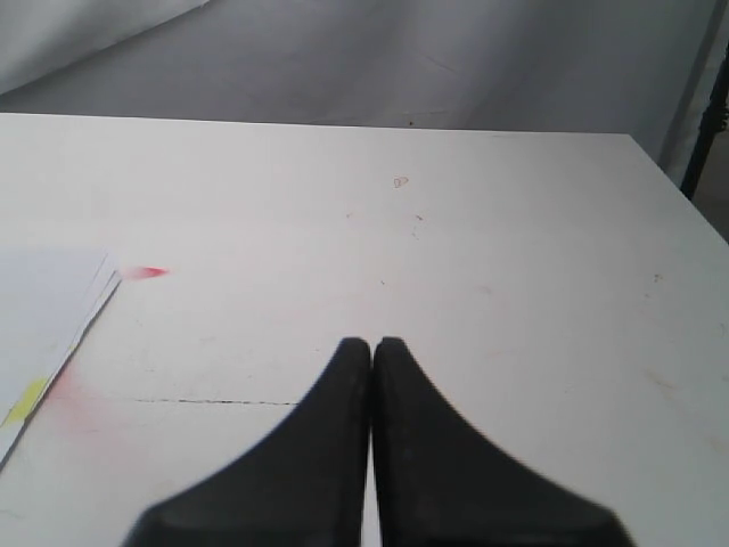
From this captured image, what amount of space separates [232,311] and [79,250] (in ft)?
0.466

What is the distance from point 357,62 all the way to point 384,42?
5.0 cm

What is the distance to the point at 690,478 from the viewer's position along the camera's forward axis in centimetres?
29.7

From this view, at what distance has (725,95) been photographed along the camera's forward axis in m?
0.778

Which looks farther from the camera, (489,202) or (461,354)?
(489,202)

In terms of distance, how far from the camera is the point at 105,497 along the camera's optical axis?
0.276 meters

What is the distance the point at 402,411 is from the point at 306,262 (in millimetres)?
352

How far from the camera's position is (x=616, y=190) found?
545 millimetres

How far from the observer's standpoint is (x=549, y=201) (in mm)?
524

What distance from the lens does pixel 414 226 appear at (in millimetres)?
481

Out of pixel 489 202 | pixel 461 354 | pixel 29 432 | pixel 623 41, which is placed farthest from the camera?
pixel 623 41

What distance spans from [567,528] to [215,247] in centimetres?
41.6

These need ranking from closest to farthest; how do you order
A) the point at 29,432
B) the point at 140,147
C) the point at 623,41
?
the point at 29,432 < the point at 140,147 < the point at 623,41

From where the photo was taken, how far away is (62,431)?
1.000 feet

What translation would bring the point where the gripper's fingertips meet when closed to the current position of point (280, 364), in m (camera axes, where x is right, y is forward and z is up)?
(-0.053, 0.229, -0.037)

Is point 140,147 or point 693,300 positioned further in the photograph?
point 140,147

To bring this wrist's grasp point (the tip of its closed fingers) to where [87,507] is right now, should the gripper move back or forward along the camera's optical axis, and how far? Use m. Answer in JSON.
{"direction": "forward", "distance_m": 0.152}

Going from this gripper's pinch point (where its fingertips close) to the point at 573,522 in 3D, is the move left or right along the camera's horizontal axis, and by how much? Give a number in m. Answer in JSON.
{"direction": "right", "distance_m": 0.018}

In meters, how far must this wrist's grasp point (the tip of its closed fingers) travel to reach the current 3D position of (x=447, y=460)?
0.051

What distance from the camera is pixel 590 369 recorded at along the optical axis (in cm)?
35.6

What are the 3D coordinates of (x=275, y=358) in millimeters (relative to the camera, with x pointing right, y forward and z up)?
(-55, 353, -68)

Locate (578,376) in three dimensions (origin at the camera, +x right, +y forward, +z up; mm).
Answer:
(133, 351, -79)

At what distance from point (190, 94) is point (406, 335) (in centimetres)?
66.4

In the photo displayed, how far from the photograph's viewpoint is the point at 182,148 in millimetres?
579

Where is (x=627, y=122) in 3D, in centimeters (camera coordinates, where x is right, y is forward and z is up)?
(40.5, 87.0, 19.6)
